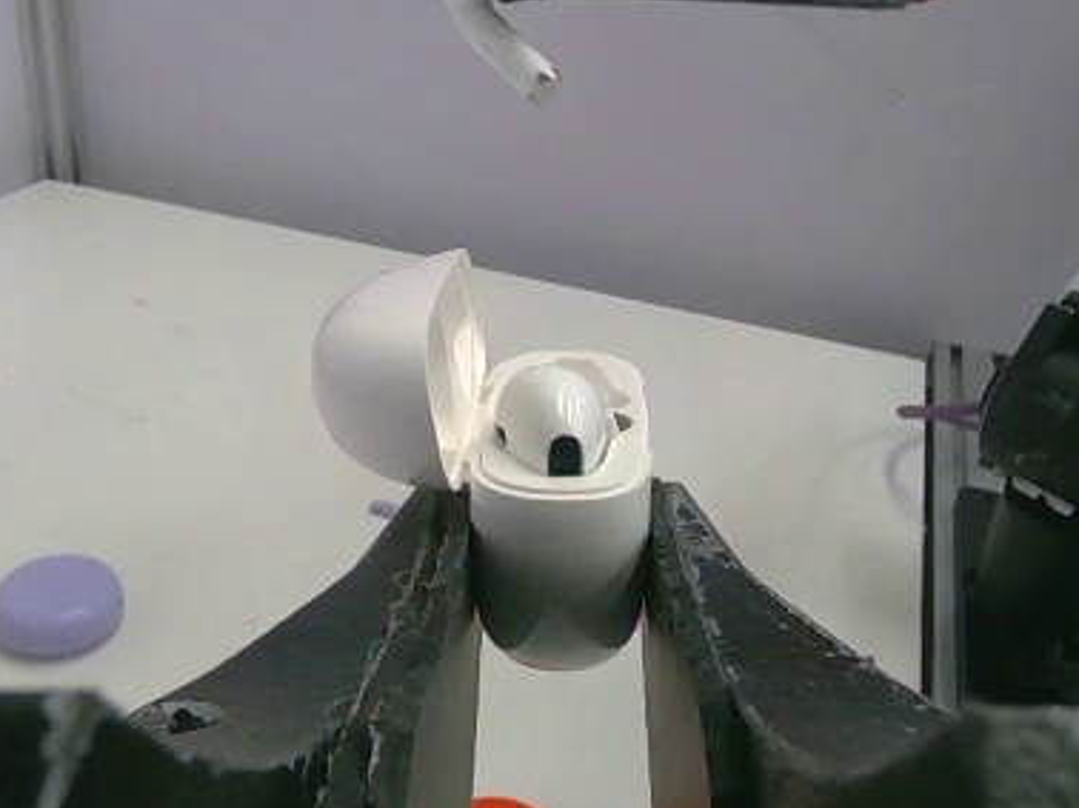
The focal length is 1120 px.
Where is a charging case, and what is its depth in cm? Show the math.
Position in the image: (406, 392)
Edge pixels: (383, 276), (640, 600)
Size in pixels = sqrt((640 - 383)^2 + (600 - 276)^2) = 414 px
Real size: about 4.8 cm
Depth = focal length * real size / size in pixels = 1120 * 4.8 / 414 = 13.0 cm
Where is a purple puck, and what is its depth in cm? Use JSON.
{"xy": [58, 606], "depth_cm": 43.9}
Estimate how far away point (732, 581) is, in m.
0.11
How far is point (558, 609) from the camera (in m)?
0.12
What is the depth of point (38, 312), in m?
0.70
